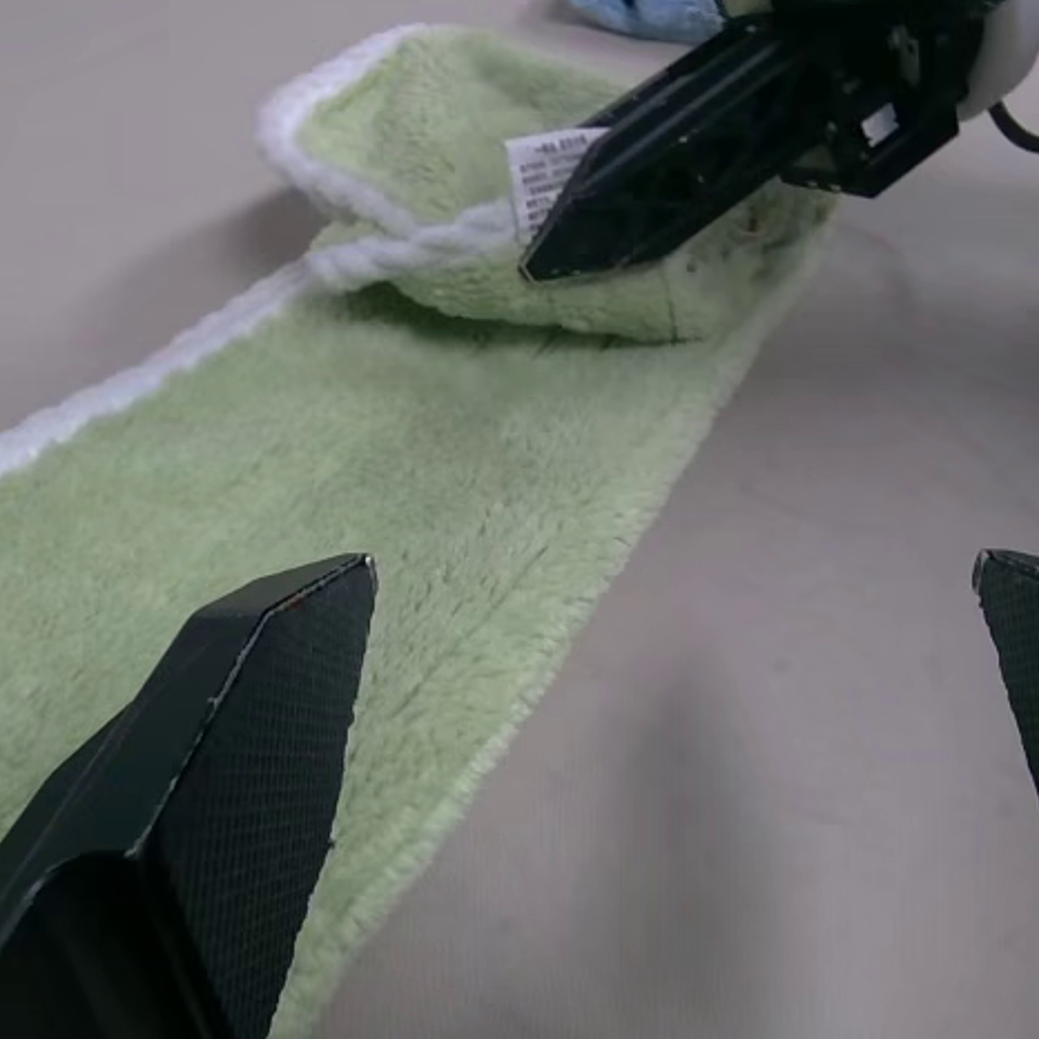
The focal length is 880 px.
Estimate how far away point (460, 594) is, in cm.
15.7
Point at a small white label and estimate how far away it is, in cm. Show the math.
Pixel: (545, 159)
Edge pixels: (507, 149), (562, 187)
Apparent size = √((562 - 507)² + (187 - 149)²) = 67 px
True size ≈ 1.4 cm
Depth = focal length · true size / apparent size = 880 · 1.4 / 67 = 18.4 cm
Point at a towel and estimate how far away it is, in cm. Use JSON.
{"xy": [500, 458], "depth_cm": 18.5}
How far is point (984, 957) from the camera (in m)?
0.126
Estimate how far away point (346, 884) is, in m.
0.121
